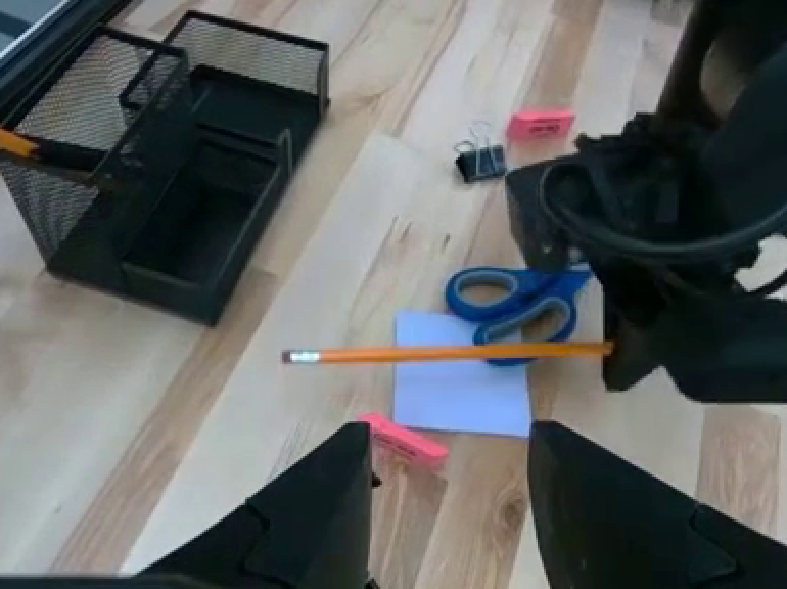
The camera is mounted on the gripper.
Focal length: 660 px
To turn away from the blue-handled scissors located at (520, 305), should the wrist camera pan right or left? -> Left.
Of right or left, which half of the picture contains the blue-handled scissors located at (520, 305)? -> Right.
